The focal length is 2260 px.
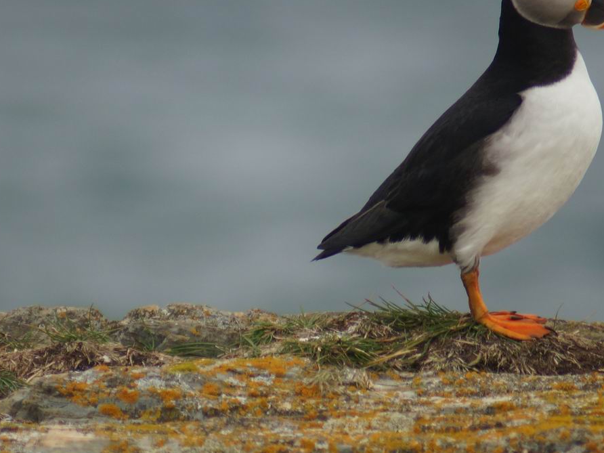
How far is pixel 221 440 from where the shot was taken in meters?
9.34

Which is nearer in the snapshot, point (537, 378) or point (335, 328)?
point (537, 378)

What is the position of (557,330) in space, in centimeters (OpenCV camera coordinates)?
(162, 65, 1430)

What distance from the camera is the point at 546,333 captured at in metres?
13.4

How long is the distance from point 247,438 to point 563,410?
56.5 inches

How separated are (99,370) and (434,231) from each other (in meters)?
4.00

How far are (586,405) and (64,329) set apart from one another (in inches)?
263

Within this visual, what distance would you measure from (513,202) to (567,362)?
207cm

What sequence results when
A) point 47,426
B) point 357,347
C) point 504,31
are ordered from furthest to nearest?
1. point 504,31
2. point 357,347
3. point 47,426

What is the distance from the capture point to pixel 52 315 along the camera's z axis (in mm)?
16853

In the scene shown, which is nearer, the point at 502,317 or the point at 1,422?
the point at 1,422

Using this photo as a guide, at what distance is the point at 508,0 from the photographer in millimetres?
14978

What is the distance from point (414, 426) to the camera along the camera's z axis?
31.6 ft

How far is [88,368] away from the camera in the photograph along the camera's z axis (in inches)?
532

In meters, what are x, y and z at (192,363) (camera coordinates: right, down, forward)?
(-0.56, 0.71, 11.66)

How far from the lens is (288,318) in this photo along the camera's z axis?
15.0 metres

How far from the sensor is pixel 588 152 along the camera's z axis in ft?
48.8

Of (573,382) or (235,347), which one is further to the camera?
(235,347)

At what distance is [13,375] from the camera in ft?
44.0

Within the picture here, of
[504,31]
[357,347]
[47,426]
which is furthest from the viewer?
[504,31]

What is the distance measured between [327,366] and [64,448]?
300cm

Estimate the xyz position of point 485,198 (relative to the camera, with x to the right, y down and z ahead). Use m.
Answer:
(1.16, -0.18, 14.32)

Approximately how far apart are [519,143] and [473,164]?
1.04ft
